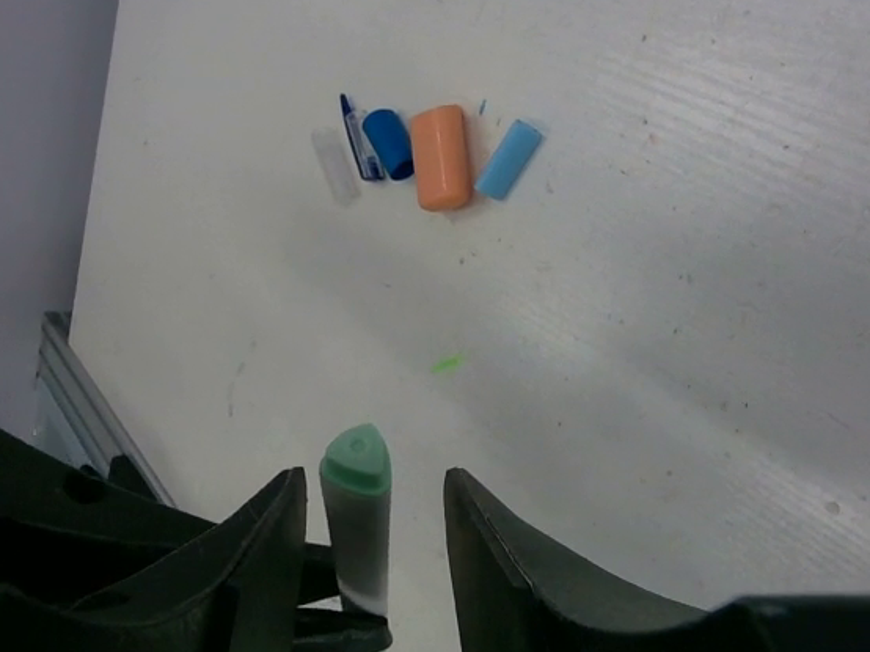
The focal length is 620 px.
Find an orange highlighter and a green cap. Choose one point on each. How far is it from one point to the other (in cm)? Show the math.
Orange highlighter: pixel (442, 173), depth ≈ 25.2 cm
Green cap: pixel (355, 464), depth ≈ 10.5 cm
Offset in the image plane ≈ 9.9 cm
Depth offset = 25.2 - 10.5 = 14.7 cm
Total distance = √(offset in the image plane² + depth offset²) = √(9.9² + 14.7²) = 17.7 cm
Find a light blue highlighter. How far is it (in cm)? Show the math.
Pixel: (522, 137)
Edge pixels: (486, 196), (531, 126)
Apparent span = √((531 - 486)² + (196 - 126)²) = 83 px
True span ≈ 3.1 cm
Depth = focal length × true span / apparent span = 620 × 3.1 / 83 = 23.2 cm
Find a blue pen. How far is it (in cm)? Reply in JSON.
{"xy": [369, 168], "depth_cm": 29.5}
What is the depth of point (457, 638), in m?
0.294
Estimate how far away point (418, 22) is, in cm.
27.2
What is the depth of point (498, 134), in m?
0.251
